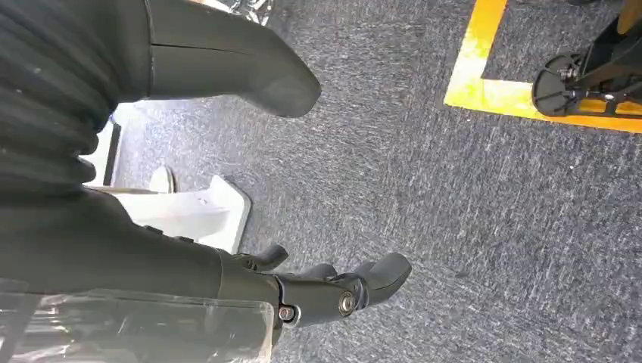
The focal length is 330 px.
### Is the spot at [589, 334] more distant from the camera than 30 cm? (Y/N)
Y.

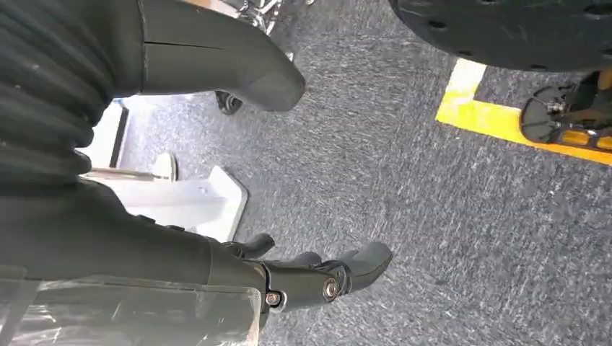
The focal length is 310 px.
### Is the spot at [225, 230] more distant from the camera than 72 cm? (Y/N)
Y.

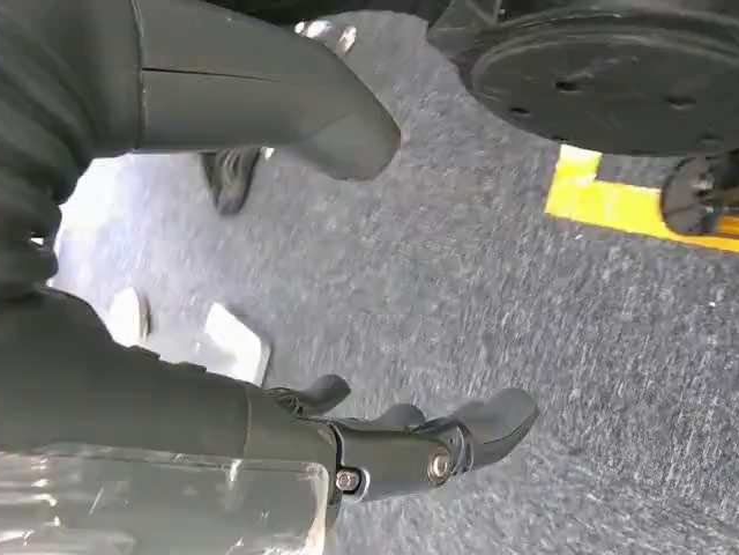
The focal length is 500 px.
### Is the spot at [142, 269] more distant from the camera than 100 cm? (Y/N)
Y.

